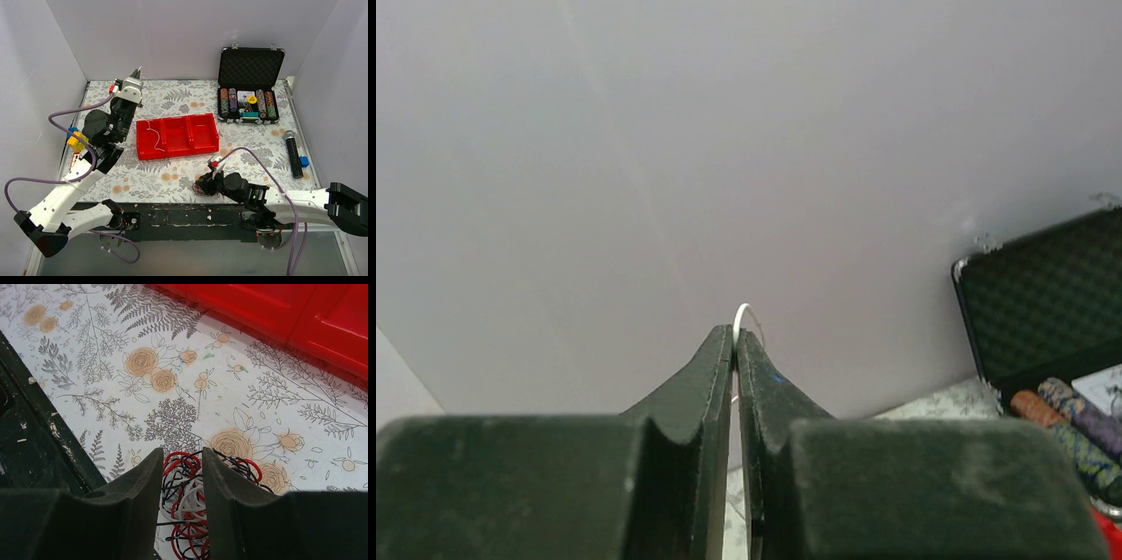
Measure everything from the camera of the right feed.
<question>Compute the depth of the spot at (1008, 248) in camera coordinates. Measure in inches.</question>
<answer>Depth: 25.4 in.</answer>
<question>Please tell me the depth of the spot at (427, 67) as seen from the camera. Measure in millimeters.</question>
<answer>Somewhere near 491 mm.</answer>
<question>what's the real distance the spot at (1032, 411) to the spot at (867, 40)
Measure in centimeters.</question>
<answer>Approximately 53.5 cm.</answer>
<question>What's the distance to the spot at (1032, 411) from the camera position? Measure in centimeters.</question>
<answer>That's 61.9 cm.</answer>
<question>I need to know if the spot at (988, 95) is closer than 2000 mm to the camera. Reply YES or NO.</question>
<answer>YES.</answer>
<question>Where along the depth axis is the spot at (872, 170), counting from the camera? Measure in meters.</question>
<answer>Close to 0.614 m.</answer>
